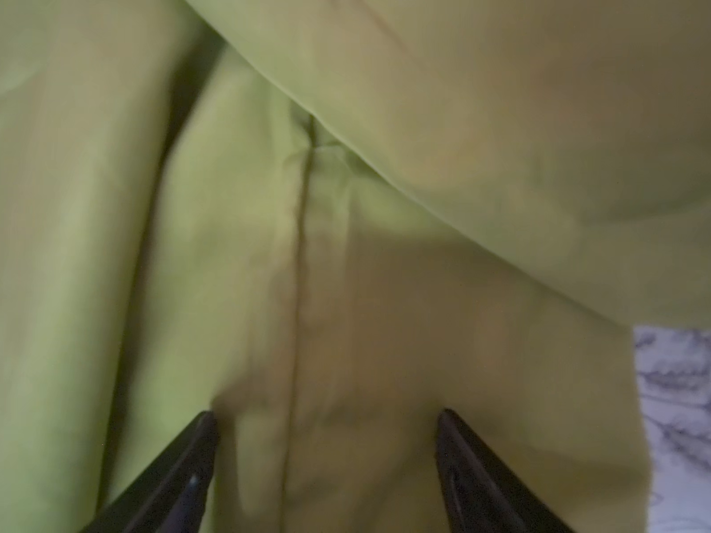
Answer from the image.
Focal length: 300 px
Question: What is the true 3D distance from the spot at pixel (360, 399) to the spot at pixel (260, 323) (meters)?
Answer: 0.038 m.

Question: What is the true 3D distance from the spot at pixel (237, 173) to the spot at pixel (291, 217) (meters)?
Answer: 0.024 m.

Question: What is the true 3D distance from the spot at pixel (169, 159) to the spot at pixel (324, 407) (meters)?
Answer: 0.090 m.

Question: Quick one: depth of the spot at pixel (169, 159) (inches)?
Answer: 3.7 in.

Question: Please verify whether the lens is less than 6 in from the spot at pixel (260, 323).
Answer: Yes.

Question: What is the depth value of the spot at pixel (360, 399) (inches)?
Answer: 3.7 in.

